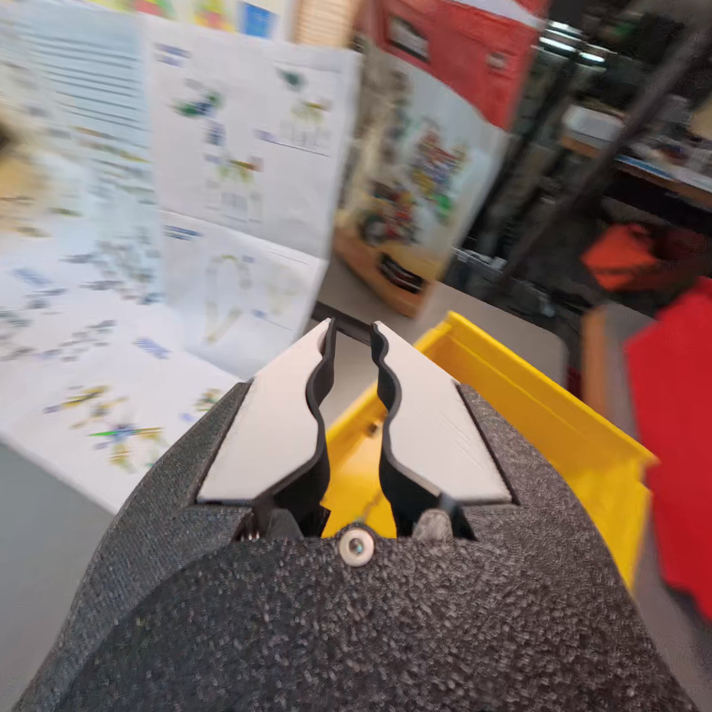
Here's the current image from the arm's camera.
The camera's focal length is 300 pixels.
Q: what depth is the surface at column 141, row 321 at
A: roughly 13.7 inches
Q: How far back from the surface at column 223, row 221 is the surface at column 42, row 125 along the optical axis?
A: roughly 2.6 inches
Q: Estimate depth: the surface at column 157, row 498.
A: roughly 2.5 inches
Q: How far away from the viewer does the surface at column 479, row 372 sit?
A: roughly 12.5 inches
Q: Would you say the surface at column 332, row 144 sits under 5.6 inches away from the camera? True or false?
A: false
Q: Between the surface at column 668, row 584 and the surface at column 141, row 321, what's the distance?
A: roughly 21.8 inches
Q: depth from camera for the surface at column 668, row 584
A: roughly 9.2 inches
